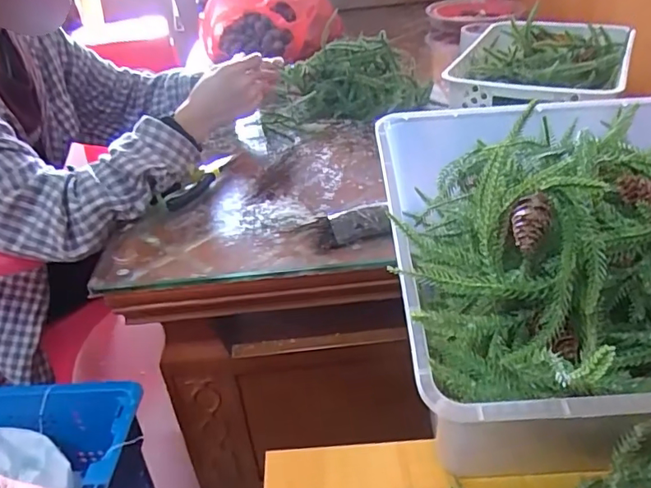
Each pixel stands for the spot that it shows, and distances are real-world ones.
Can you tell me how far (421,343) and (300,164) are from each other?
50.4 cm

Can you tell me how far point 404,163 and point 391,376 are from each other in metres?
0.293

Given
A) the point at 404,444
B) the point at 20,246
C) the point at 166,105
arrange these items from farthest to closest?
the point at 166,105
the point at 20,246
the point at 404,444

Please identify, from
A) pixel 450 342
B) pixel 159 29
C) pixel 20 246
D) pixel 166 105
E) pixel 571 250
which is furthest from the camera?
pixel 159 29

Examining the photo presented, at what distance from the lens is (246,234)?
0.619 m

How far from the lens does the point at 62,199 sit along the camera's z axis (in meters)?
0.639

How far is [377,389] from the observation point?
0.695m

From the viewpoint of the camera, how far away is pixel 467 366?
1.082 feet

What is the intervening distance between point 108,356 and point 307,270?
0.974 m

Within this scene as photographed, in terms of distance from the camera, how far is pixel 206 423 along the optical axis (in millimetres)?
737

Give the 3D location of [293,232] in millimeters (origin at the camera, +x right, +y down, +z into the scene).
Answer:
(-36, -13, 614)

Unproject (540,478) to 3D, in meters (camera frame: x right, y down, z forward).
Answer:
(0.154, 0.168, 0.386)

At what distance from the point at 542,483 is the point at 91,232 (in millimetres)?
541

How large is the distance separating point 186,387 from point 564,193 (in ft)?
1.740

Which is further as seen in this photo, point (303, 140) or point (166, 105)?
point (166, 105)

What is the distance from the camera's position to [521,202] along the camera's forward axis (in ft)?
1.073

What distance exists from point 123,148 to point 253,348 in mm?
296

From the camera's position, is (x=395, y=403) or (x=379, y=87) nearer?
(x=395, y=403)

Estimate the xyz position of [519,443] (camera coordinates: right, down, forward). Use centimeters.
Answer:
(14.3, 14.7, 39.7)

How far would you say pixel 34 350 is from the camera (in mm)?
803

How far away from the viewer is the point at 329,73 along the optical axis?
3.140 feet

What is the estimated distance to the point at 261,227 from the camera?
63.1cm

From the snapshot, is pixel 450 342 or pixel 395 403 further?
pixel 395 403
